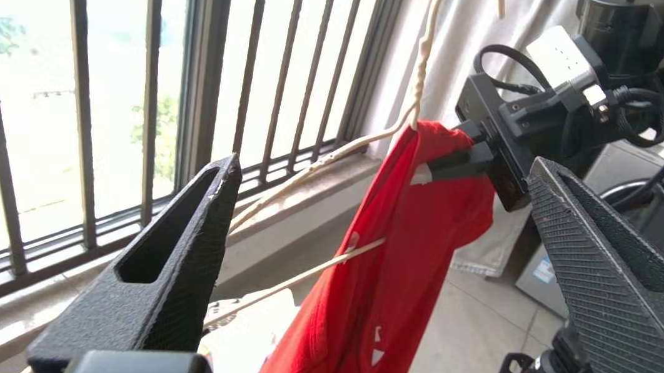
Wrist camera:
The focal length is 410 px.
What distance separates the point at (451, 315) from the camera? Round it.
Roughly 1.5m.
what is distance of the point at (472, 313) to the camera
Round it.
Roughly 1.5m.
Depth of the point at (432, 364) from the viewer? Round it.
Roughly 1.3m.
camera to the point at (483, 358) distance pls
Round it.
Roughly 1.4m.
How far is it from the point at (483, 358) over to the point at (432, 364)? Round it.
Roughly 0.2m.
